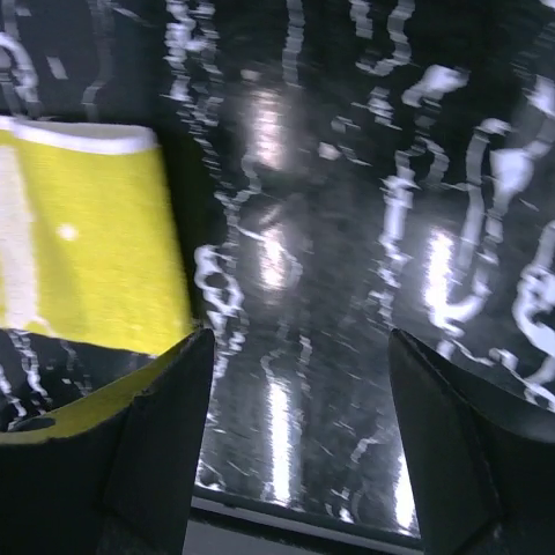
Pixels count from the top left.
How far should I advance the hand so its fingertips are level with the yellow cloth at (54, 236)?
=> 98 mm.
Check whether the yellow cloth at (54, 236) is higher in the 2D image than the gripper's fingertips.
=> Yes.
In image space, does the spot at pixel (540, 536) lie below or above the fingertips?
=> Below.
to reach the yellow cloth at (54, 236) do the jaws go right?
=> No.
